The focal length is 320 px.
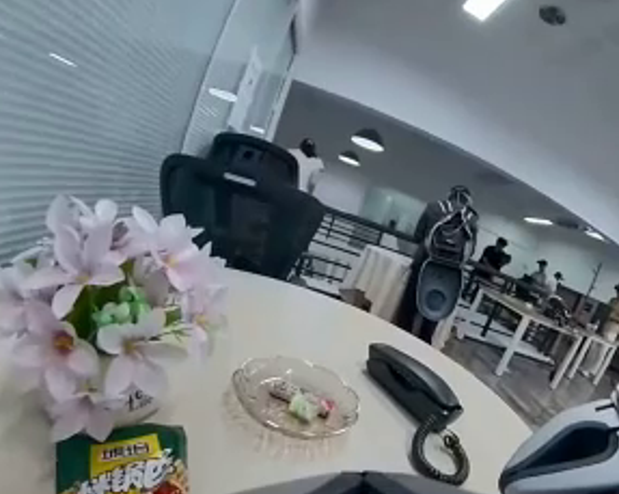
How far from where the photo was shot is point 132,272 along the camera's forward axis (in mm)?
237

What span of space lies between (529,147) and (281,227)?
372.4 centimetres

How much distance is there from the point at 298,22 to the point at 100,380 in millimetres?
3163

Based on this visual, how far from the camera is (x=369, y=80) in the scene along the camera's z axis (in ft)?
11.27

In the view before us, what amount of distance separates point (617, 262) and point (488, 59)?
3.52 m

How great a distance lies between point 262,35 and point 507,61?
281.6 centimetres

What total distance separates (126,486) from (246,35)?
6.336 feet

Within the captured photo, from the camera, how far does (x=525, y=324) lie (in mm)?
2733

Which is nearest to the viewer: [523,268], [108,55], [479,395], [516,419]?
[516,419]

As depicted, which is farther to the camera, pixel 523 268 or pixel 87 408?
pixel 523 268

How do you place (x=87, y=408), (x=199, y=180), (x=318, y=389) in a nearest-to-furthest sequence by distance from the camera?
(x=87, y=408) < (x=318, y=389) < (x=199, y=180)

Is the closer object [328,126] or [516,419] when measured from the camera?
[516,419]

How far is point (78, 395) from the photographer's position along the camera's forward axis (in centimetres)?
18.2

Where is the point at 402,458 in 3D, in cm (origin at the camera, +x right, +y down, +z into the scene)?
(10.5, 24.6, 31.8)

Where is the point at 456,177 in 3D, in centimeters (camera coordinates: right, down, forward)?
(193.4, -98.8, 416.4)

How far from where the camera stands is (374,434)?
0.35m

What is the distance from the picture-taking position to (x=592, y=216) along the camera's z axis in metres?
3.42

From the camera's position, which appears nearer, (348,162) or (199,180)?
(199,180)

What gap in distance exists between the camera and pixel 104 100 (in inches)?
29.67

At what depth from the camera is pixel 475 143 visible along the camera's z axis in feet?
11.37

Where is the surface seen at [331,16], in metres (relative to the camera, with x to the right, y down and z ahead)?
(0.161, -2.487, 3.273)

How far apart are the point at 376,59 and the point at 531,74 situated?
5.731ft

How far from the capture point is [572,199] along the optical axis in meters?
3.43
